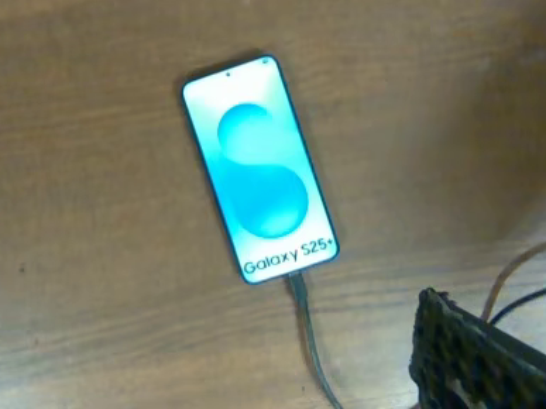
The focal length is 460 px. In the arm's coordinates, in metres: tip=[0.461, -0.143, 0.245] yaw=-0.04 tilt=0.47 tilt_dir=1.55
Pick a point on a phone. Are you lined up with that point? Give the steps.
Phone: pixel (237, 100)
Spot straight below the gripper: (208, 206)
Error right in the picture ~ 0.021 m
Error up in the picture ~ 0.079 m
Picture right, in the arm's axes = (cos(yaw), sin(yaw)) = (cos(-0.04), sin(-0.04)) = (0.999, -0.040)
Picture up, in the arm's axes = (-sin(yaw), cos(yaw)) = (0.040, 0.999)
Move = error right * picture right + error up * picture up = 0.021 * (0.999, -0.040) + 0.079 * (0.040, 0.999) = (0.024, 0.078) m
Goal = tip + move = (0.461, -0.143) + (0.024, 0.078) = (0.485, -0.065) m
Distance to move = sqrt(0.024**2 + 0.078**2) = 0.082 m
Lined up (within 0.02 m)? 0.082 >= 0.02, so no
